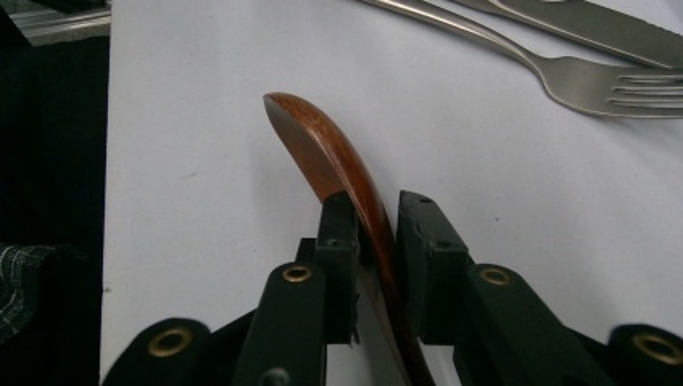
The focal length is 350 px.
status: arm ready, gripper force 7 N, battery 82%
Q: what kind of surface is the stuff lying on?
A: It's lying on a plain, pale whitish-grey flat surface.
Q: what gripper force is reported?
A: 7 N
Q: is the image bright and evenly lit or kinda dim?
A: It's a bit dim, with soft, muted lighting.
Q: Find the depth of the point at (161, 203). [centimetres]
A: 12.0 centimeters.
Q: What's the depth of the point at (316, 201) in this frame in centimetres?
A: 11.7 centimeters.
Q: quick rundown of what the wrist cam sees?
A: A black two-fingered gripper reaches in from the bottom, with a curved reddish-brown wooden utensil between its jaws. A metal fork and part of another metal utensil lie at the top right. Dark fabric is visible along the left side.
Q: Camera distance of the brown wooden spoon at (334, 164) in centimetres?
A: 8.3 centimeters.
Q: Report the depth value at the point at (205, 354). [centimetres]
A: 5.2 centimeters.
